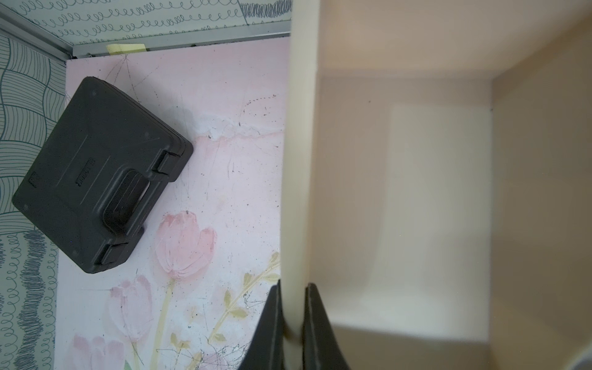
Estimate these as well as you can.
Of the two, the spot at (96, 236) and the spot at (86, 298), which is closest to the camera?
1: the spot at (86, 298)
2: the spot at (96, 236)
2
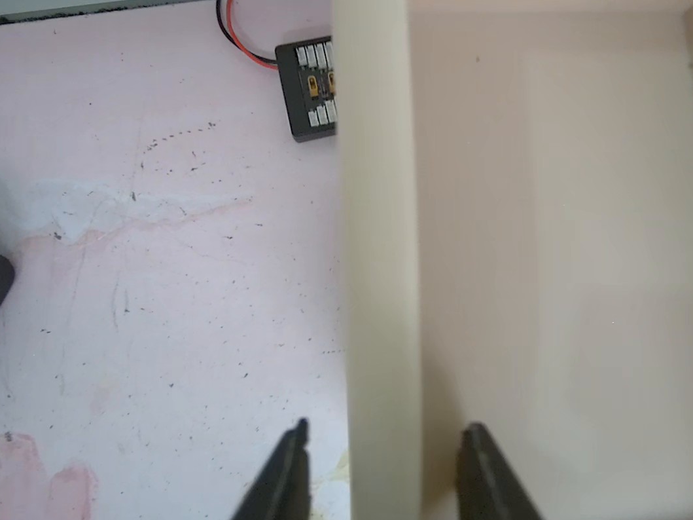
Of the two, the spot at (19, 93) and the spot at (587, 185), which is closest to the camera?
1: the spot at (587, 185)
2: the spot at (19, 93)
1
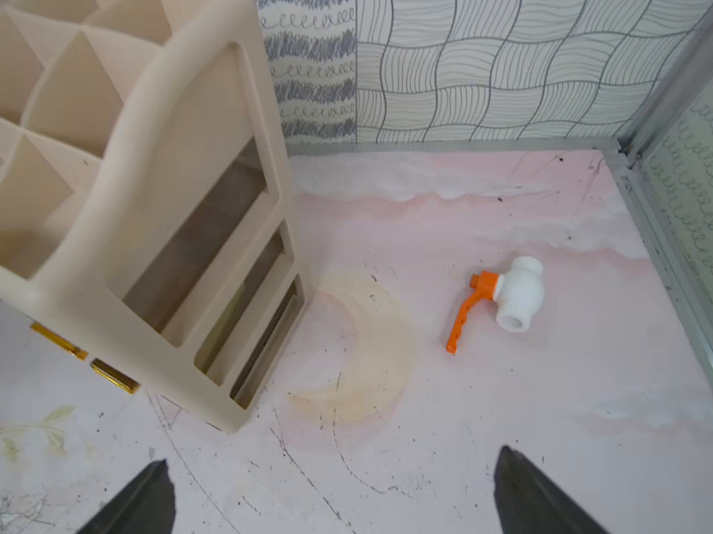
Of the two, the spot at (366, 533) and the spot at (531, 330), which is closest to the camera?
1: the spot at (531, 330)
2: the spot at (366, 533)
2
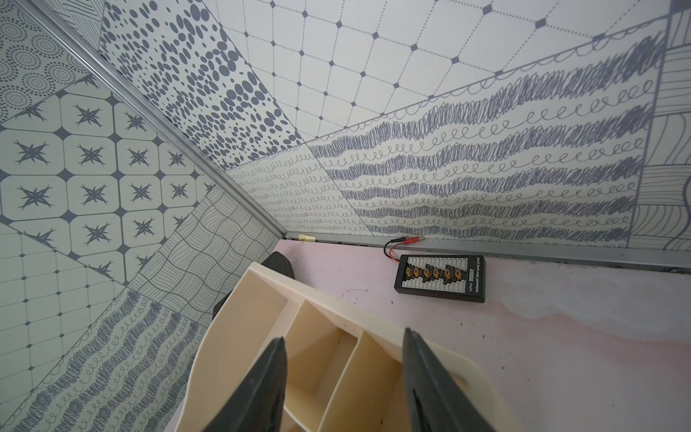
Of the two, the black connector board located at (441, 278) and the spot at (488, 124), which is closest to the camera?
1: the spot at (488, 124)
2: the black connector board located at (441, 278)
1
